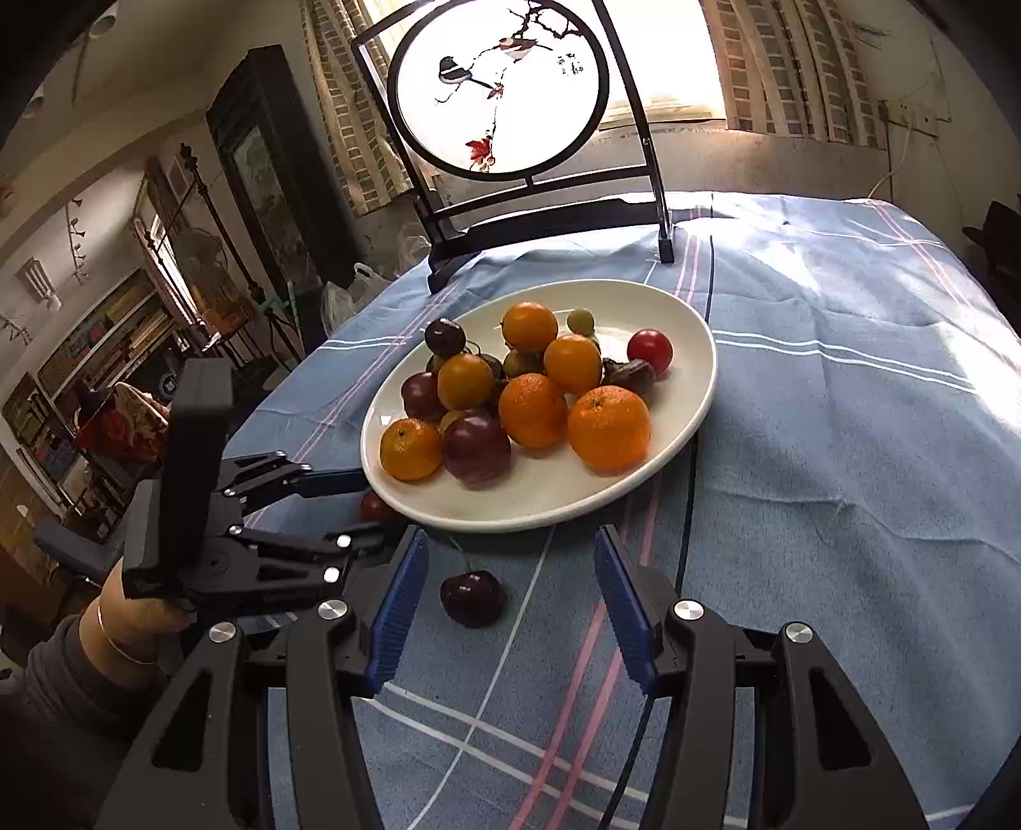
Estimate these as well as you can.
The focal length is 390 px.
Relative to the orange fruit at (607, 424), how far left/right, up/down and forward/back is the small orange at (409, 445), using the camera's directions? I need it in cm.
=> 11.3 centimetres left, then 1.2 centimetres down, then 4.9 centimetres forward
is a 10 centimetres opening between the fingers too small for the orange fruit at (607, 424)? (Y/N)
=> N
